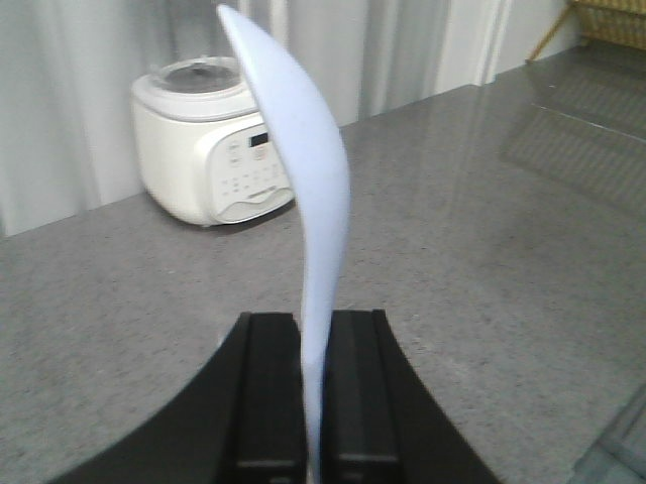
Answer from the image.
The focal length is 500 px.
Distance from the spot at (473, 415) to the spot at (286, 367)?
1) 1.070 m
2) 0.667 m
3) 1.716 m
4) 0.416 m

4

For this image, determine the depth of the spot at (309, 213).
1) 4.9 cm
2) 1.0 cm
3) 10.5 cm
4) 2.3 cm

3

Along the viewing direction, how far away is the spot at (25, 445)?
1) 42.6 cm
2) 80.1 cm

1

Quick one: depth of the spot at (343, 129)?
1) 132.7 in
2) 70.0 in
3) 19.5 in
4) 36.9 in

4

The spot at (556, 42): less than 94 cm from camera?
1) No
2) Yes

1

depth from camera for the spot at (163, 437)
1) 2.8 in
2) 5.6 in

1

